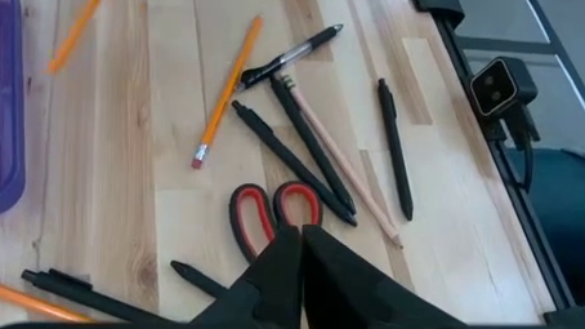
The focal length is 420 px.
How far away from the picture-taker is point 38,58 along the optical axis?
32.9 cm

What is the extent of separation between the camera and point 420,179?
38.1cm

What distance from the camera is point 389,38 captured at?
0.459 metres

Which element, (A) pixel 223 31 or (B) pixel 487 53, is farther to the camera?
(B) pixel 487 53

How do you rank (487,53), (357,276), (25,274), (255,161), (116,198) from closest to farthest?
1. (357,276)
2. (25,274)
3. (116,198)
4. (255,161)
5. (487,53)

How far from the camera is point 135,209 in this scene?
295 mm

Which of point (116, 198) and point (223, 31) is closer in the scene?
point (116, 198)

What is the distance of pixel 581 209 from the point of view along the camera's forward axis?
1.762 feet

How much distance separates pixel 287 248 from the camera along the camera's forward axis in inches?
3.49

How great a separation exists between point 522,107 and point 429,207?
0.446 feet

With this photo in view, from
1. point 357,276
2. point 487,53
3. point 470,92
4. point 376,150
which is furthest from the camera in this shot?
point 487,53

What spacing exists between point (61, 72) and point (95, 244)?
5.90 inches

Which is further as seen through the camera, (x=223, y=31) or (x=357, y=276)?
(x=223, y=31)

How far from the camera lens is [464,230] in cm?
36.9

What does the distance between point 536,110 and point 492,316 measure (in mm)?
1736

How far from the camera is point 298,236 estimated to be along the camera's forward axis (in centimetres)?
9.7

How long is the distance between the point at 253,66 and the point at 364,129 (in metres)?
0.118

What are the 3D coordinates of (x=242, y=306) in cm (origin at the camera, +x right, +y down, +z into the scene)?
(-0.8, 2.2, 6.4)

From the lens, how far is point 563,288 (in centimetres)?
37.2

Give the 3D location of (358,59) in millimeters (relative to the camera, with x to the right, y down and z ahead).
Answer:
(66, -106, 430)

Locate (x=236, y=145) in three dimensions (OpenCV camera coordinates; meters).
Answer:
(-0.047, -0.016, 0.344)

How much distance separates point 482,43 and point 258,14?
178.1 centimetres

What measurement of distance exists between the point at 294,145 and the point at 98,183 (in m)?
0.160
